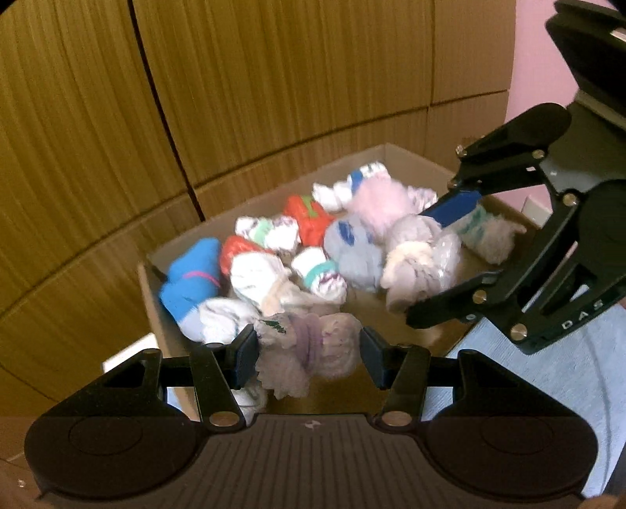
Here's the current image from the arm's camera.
Estimate the distance between the camera and the spot at <183, 175>. In m, please. Return JSON.
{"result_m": 0.232}
Estimate the distance between the camera and the spot at <82, 139>. In m, please. Return JSON.
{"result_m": 0.156}
Estimate the distance between the camera and the spot at <484, 427>. In m, please. Return JSON.
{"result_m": 0.050}
Estimate the distance between the camera and the spot at <153, 115>. In m, please. Return JSON.
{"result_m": 0.181}
Estimate the distance between the camera and the spot at <279, 260>. In m, please. Return JSON.
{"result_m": 0.233}
